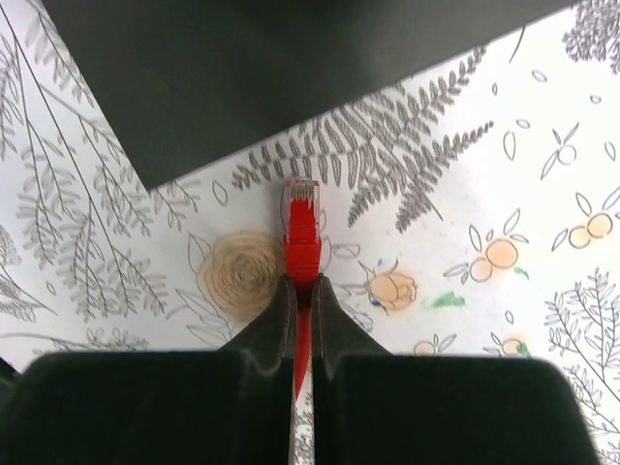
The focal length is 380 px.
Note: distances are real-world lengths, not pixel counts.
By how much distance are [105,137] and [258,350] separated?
4.11 inches

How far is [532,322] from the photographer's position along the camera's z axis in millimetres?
155

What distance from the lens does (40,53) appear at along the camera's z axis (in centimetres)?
12.8

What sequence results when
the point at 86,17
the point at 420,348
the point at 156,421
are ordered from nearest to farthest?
the point at 156,421 < the point at 86,17 < the point at 420,348

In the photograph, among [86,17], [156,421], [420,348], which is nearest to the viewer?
[156,421]

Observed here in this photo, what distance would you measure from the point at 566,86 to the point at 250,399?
0.143 metres

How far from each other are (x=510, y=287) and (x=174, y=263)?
0.134m

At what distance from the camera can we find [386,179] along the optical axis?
13.9cm

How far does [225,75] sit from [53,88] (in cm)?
6.1

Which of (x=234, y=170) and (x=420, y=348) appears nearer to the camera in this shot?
(x=234, y=170)

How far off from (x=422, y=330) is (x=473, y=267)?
3.3cm

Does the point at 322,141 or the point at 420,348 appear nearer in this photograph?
the point at 322,141

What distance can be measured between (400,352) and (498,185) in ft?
0.254

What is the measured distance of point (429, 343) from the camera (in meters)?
0.159

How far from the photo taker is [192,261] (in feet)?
0.494

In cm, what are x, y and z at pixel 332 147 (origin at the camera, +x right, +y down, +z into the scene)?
(0.8, -3.2, 13.5)

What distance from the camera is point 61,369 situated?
0.034m

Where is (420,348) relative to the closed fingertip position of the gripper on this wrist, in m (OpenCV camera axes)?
(0.048, 0.028, 0.011)

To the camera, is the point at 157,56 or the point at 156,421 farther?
the point at 157,56

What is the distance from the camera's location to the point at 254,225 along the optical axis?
0.145 metres

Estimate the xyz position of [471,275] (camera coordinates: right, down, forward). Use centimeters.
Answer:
(6.3, 1.5, 14.9)

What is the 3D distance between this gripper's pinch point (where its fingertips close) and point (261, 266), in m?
0.020

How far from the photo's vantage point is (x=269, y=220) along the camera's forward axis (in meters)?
0.145

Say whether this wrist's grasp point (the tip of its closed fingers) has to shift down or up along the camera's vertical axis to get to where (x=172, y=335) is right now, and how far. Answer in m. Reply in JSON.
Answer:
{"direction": "down", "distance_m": 0.023}

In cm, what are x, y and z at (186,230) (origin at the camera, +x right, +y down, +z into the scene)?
(-4.8, -0.3, 14.7)

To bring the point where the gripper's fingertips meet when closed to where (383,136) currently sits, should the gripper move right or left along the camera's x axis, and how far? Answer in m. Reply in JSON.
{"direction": "right", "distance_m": 0.027}

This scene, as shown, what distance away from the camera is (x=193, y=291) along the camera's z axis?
6.09 inches
